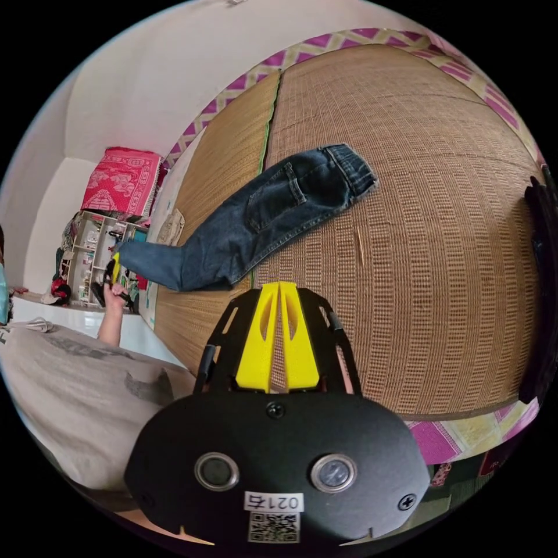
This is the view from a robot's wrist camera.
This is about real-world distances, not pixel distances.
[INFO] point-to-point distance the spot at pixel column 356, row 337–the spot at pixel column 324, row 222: 0.247 m
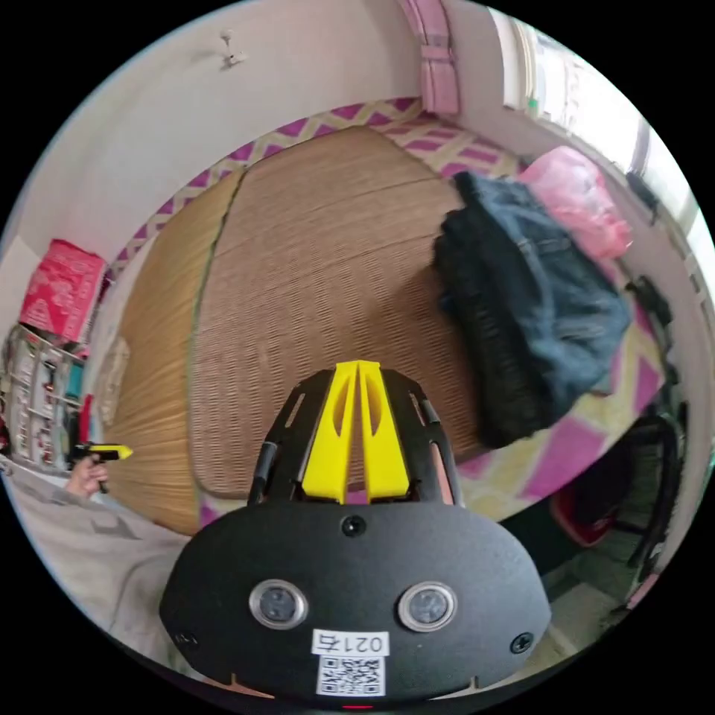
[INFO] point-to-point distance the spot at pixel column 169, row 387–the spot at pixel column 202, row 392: 0.167 m
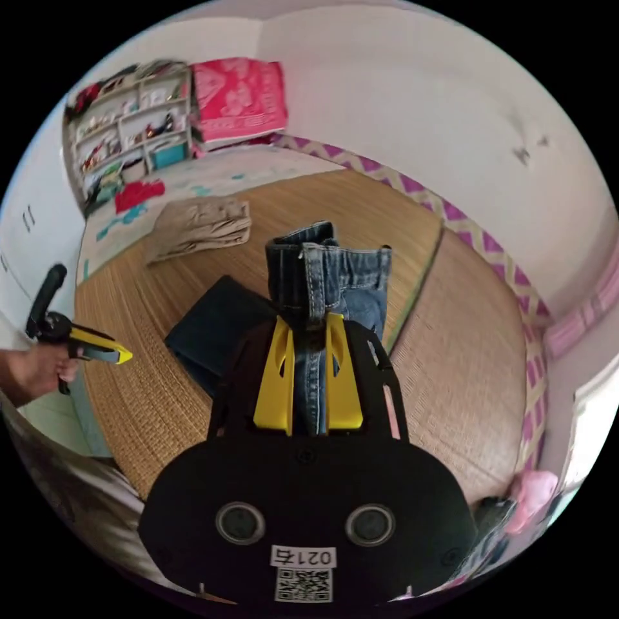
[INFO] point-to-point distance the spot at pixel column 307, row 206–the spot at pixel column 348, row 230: 0.274 m
